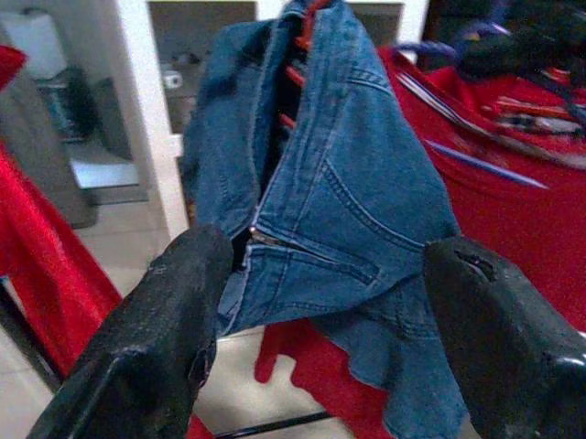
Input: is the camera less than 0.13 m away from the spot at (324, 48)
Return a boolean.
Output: false
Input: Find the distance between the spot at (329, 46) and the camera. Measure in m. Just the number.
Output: 0.278
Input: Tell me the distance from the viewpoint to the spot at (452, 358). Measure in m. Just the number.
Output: 0.086
